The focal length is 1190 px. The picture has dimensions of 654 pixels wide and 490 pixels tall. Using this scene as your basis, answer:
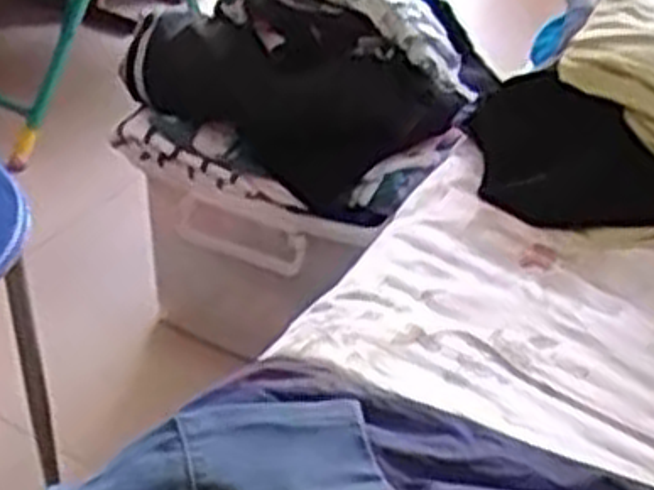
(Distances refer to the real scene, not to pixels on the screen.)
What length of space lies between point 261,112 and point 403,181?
0.588 ft

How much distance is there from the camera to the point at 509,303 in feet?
2.948

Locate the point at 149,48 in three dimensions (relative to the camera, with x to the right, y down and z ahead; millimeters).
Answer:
(-208, -231, 1397)

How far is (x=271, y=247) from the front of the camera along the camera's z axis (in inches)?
53.09

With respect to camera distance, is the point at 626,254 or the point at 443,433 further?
the point at 626,254

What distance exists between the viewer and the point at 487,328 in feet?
2.860

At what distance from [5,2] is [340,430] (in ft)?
5.469

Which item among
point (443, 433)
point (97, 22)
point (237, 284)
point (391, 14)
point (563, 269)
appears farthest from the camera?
point (97, 22)

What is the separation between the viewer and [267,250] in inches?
53.28

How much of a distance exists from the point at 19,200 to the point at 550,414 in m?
0.534

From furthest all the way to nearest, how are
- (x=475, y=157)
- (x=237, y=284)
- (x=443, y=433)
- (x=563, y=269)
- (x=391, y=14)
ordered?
(x=237, y=284)
(x=391, y=14)
(x=475, y=157)
(x=563, y=269)
(x=443, y=433)

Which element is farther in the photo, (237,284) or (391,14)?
(237,284)

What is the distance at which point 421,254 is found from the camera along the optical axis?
3.082ft

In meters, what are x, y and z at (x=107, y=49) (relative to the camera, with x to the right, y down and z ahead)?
(-0.398, -0.353, 2.153)

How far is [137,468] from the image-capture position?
28.88 inches

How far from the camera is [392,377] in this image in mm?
826

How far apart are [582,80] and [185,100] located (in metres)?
0.520

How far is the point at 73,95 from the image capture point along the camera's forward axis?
7.275 ft

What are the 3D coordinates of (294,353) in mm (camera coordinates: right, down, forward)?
(-23, 79, 855)

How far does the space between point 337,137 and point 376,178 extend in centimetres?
6.2

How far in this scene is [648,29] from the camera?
106.9 centimetres

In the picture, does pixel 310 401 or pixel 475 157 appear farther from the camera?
pixel 475 157

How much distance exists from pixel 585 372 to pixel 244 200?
0.587 metres
